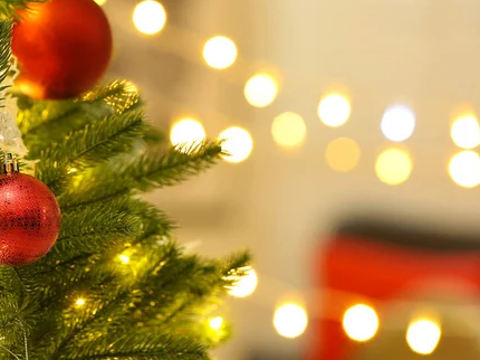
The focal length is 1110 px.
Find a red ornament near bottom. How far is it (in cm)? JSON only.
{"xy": [15, 218], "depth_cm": 72.7}
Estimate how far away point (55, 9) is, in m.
0.879
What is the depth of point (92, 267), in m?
0.873
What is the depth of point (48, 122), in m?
0.946
